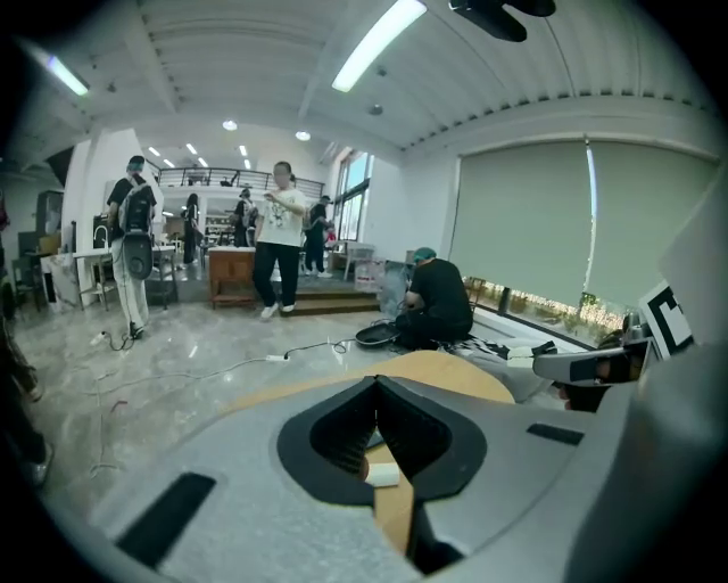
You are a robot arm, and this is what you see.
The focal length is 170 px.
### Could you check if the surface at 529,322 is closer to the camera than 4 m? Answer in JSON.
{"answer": true}

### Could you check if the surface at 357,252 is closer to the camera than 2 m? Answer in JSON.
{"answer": false}

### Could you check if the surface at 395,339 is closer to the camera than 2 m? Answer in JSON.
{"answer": true}

